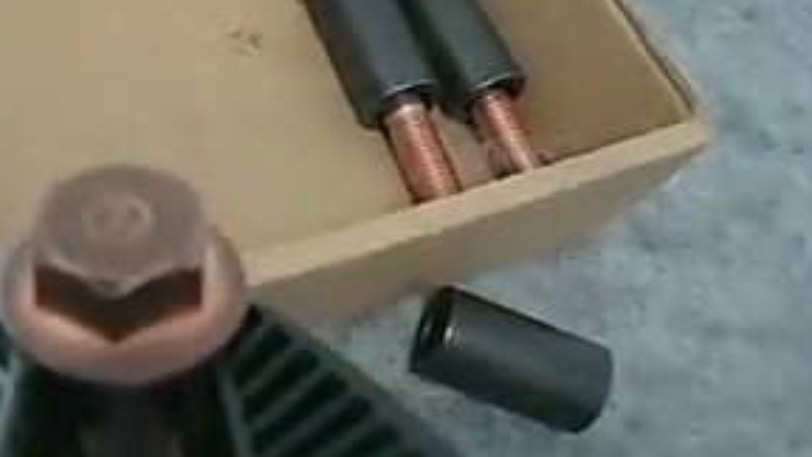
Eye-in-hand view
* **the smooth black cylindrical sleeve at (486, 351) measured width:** 17 millimetres.
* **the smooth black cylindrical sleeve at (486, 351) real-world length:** 36 millimetres.
